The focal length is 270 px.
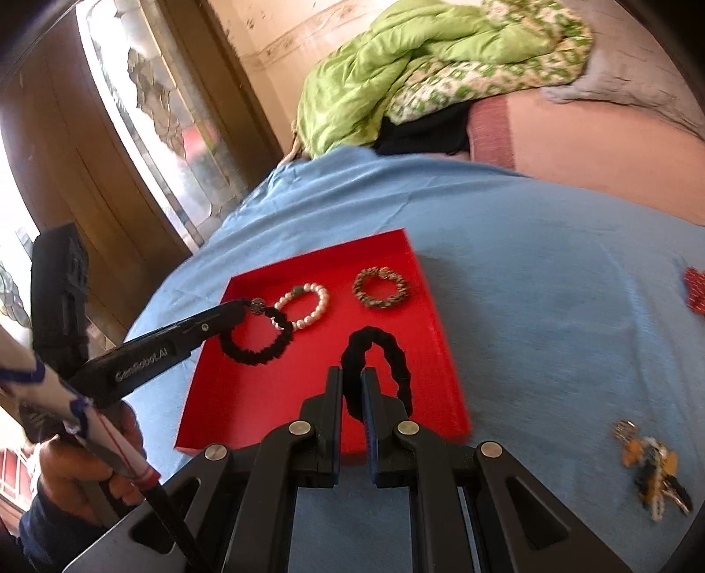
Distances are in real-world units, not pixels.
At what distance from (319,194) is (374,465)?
50.9cm

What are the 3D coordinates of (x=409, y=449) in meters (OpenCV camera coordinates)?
(0.018, 0.044, 0.071)

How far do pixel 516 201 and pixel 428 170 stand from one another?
0.637 ft

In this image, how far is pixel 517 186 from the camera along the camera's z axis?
0.37 meters

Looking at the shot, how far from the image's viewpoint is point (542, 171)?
378 millimetres

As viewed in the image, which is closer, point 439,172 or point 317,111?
point 439,172

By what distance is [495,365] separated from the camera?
0.629 ft

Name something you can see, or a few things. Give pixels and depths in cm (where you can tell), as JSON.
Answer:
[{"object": "sparkly bead", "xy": [257, 306], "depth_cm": 20.5}, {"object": "plain black braided bracelet", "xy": [384, 366]}, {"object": "white pearl bracelet", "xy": [304, 305]}, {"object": "brown-and-white beaded bracelet", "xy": [381, 288]}, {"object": "glass door", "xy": [146, 102]}]

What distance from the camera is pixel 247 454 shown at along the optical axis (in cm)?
6.9

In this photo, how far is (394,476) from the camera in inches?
2.55

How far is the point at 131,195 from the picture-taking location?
2.102 ft

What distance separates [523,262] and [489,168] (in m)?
0.29

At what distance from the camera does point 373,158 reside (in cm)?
56.2

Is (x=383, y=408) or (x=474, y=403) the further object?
(x=474, y=403)

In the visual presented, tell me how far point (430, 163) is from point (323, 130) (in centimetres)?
30.3

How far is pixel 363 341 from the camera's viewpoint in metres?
0.14

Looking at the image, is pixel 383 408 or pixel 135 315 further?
pixel 135 315

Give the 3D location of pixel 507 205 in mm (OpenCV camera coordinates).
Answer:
(242, -149, 337)
